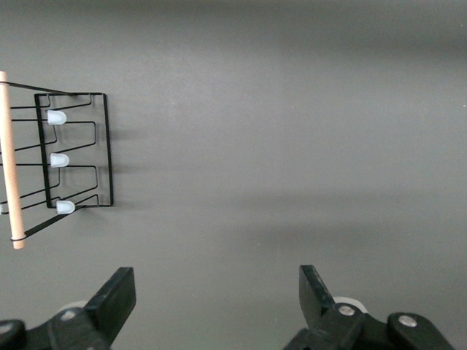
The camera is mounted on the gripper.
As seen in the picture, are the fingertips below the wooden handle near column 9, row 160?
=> Yes.
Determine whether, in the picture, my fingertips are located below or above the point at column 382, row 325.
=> In the picture, the fingertips are above the point at column 382, row 325.
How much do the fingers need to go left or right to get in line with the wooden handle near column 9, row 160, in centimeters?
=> Just about 31.1 cm left.
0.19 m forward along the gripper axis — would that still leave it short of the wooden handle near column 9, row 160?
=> Yes
